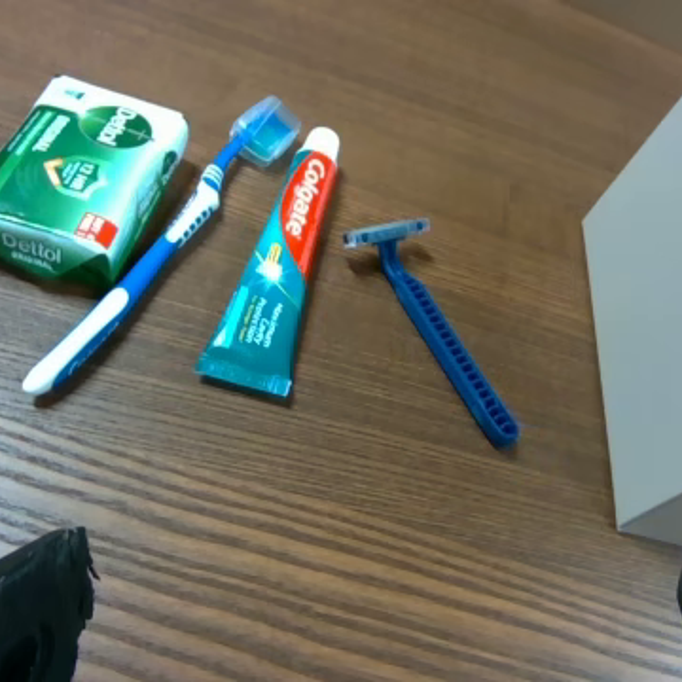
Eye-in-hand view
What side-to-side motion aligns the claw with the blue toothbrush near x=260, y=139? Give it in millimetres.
left 62
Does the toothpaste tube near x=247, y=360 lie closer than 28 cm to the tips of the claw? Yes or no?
Yes
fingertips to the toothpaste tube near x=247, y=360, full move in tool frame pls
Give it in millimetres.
left 52, down 34 and forward 130
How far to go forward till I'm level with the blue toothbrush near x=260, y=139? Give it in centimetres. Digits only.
23.7
